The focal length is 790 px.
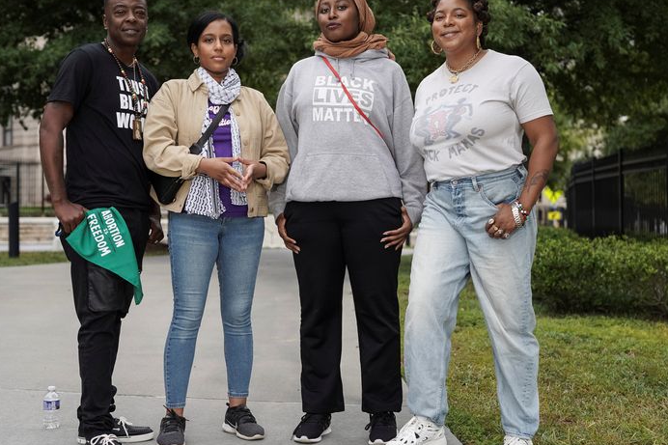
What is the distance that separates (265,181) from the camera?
382 cm

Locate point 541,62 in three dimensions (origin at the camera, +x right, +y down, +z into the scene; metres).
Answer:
(2.87, -2.22, 11.01)

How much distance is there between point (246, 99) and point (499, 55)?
1248mm

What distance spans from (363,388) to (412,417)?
33 centimetres

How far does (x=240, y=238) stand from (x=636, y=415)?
2.33 m

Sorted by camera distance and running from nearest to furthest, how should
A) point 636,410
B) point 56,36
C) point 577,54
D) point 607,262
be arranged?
point 636,410 < point 607,262 < point 577,54 < point 56,36

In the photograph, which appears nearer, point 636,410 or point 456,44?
point 456,44

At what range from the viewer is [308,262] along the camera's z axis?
12.6 feet

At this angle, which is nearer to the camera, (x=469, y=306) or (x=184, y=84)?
(x=184, y=84)

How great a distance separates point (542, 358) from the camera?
5.84 metres

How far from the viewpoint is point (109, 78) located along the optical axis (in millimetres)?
3693

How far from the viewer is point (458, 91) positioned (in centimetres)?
364

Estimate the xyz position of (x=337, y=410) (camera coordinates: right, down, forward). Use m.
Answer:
(0.02, 0.94, 3.95)

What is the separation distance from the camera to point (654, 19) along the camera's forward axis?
1138 cm

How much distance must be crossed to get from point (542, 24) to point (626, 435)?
7424mm

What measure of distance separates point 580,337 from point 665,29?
21.2 ft

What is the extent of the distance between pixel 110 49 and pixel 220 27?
54 cm

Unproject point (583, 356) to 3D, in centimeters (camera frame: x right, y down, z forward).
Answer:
(185, 100, 591)

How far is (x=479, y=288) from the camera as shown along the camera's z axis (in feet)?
12.1

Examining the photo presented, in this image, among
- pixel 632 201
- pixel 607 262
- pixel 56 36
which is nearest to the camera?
pixel 607 262

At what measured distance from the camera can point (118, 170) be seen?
12.0 ft

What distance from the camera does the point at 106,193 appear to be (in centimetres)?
364

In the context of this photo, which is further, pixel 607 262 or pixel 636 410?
pixel 607 262
